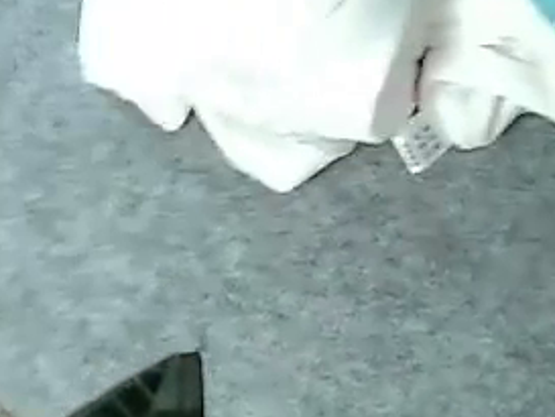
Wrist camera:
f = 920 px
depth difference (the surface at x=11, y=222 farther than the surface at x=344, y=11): 10.6 cm
